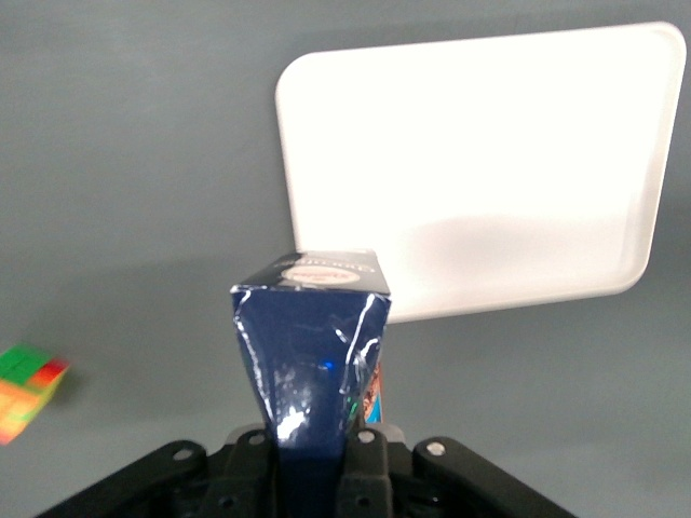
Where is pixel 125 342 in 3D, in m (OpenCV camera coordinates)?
(-0.198, 0.069, 0.369)

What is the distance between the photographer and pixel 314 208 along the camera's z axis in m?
0.337

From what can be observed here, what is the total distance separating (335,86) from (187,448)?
271 millimetres

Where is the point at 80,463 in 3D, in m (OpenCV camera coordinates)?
(-0.266, 0.198, 0.413)

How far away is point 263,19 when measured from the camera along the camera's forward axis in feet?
0.970

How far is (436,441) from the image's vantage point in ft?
0.359

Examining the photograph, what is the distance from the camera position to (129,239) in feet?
1.108

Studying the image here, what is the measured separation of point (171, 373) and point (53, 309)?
0.366ft

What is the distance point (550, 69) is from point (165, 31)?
28.8cm

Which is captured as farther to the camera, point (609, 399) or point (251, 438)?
point (609, 399)

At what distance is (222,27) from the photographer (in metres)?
0.294

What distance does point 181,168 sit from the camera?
323mm

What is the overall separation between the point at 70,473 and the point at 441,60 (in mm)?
511

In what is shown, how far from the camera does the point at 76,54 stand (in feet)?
0.950

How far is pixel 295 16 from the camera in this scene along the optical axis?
11.71 inches

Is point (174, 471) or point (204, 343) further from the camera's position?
point (204, 343)

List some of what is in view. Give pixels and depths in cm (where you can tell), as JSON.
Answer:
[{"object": "tray", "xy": [475, 163]}, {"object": "coloured cube", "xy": [28, 377], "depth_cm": 35.1}, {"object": "box", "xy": [313, 341], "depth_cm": 10.8}]

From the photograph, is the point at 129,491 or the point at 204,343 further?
the point at 204,343
